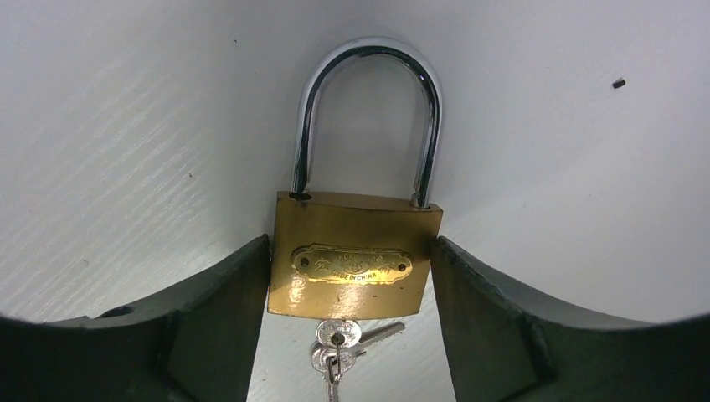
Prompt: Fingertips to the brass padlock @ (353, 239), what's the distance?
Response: approx. 1.4cm

